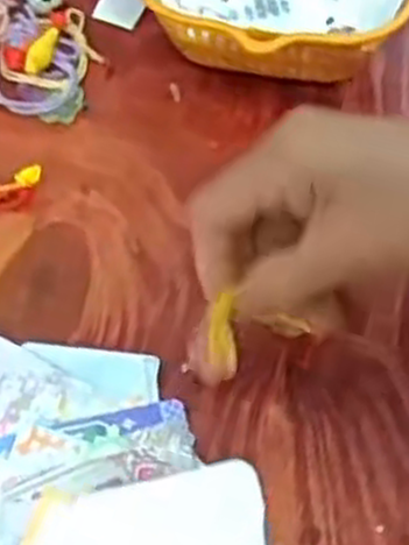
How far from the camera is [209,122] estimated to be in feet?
1.532

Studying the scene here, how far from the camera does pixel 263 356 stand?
0.410 m

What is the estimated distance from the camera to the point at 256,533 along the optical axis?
30.3 cm

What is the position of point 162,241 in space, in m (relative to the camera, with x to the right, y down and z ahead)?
(-0.020, -0.014, 0.436)

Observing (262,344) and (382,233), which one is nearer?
(382,233)

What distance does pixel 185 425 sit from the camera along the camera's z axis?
1.268ft

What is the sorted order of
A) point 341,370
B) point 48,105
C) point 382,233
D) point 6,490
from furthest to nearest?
point 48,105, point 341,370, point 6,490, point 382,233

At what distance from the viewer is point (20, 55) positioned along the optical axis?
0.475m

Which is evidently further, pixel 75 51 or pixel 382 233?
pixel 75 51

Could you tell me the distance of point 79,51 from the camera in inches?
18.86

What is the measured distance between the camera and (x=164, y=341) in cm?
41.3

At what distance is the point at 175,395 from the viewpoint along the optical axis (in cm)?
40.2

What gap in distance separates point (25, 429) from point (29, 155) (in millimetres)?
145

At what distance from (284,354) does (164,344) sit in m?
0.054

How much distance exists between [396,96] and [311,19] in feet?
0.204

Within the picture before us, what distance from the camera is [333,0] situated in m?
0.453

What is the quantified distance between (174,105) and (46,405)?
17.0 cm

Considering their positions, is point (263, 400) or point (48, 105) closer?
point (263, 400)

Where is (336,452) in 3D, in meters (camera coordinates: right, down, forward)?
(0.056, 0.077, 0.391)

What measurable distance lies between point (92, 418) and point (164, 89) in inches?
7.12

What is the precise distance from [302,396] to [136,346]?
0.253 feet

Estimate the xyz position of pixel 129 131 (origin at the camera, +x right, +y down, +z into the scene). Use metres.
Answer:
(-0.037, -0.071, 0.466)

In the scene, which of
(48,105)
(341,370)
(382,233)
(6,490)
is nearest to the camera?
(382,233)
